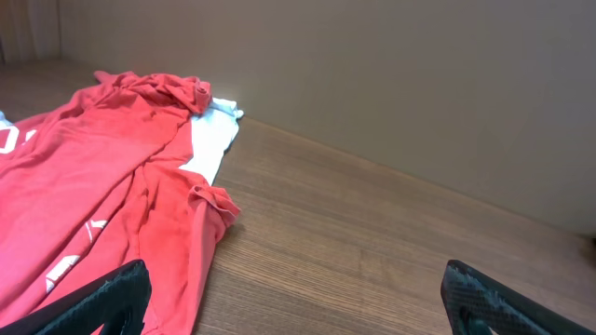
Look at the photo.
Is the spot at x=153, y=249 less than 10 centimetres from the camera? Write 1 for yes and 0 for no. 0
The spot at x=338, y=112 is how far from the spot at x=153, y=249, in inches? Roughly 16.5 inches
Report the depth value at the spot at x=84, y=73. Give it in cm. Roughly 55.1 centimetres
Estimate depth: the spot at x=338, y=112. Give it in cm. Roughly 58.4 centimetres
